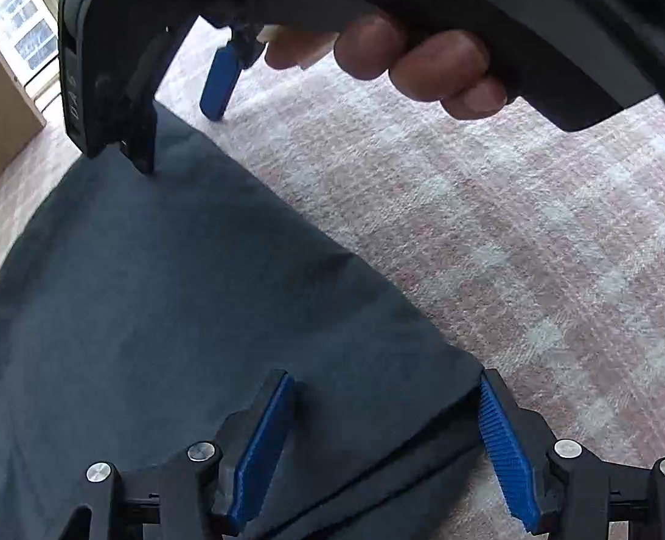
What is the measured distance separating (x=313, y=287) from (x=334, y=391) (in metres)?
0.044

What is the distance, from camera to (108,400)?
0.491 ft

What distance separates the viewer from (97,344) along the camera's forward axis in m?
0.162

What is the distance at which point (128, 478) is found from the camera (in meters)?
0.072

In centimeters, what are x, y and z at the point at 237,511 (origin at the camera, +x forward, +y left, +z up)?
(6.4, 2.2, -5.0)

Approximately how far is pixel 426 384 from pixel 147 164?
184 millimetres

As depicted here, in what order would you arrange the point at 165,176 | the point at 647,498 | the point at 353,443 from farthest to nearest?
1. the point at 165,176
2. the point at 353,443
3. the point at 647,498

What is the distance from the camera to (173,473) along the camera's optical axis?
0.070 m

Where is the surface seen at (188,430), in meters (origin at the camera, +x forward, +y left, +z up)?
(0.141, 0.064, -0.068)

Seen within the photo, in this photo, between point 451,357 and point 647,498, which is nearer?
point 647,498

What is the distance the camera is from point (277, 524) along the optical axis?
0.391 feet

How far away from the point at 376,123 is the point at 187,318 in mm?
144

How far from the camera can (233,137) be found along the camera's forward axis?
0.216 m

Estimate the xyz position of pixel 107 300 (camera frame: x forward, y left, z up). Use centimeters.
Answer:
(17.1, 12.0, -1.5)

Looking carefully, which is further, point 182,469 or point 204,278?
point 204,278

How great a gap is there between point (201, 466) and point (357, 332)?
3.31 inches

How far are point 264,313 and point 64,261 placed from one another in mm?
145

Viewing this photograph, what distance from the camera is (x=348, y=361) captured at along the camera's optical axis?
0.458 ft

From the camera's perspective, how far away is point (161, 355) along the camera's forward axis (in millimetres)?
156

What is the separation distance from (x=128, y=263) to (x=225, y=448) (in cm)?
13.3

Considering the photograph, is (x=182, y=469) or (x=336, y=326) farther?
(x=336, y=326)

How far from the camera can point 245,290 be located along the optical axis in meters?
0.158

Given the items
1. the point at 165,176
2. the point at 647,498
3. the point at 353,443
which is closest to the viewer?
the point at 647,498
